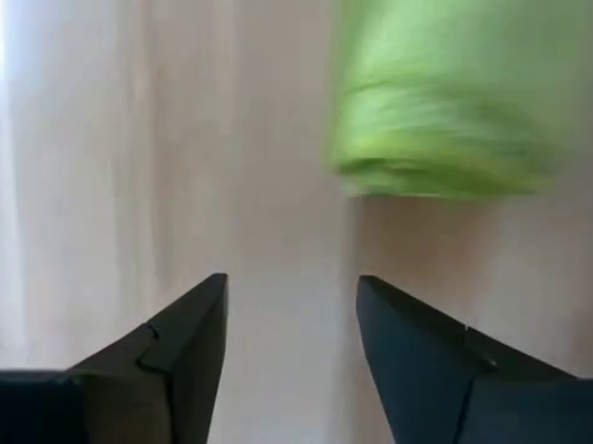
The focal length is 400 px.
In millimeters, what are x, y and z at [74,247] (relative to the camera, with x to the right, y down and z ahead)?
(-84, 10, 144)

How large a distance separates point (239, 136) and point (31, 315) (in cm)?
11.4

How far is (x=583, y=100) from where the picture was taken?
0.11 m

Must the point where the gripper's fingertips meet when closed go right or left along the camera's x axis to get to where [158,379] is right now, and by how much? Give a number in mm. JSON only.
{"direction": "left", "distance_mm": 20}

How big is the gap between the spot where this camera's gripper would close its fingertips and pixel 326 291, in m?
0.03

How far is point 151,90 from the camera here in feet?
0.42

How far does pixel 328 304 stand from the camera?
134 millimetres

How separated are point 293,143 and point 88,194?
0.08 metres

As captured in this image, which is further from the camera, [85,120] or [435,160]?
[85,120]

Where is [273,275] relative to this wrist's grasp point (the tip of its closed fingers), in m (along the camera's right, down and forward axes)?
(-0.009, -0.002, 0.025)

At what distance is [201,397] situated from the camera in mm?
76

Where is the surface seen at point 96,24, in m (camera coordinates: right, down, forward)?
(-0.065, -0.065, 0.126)

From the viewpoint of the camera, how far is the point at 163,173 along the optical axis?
0.13m

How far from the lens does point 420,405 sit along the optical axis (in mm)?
76

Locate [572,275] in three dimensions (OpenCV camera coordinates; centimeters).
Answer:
(8.0, 1.6, 12.2)

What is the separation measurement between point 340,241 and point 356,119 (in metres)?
0.04

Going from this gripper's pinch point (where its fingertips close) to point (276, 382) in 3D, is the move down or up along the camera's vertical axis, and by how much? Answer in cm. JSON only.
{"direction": "down", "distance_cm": 3.8}

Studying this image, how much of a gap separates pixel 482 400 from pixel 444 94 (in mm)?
74

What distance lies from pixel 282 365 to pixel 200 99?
9.5cm

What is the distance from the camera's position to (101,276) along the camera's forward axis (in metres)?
0.14

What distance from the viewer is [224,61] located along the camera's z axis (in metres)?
0.12

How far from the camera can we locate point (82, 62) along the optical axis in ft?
0.42
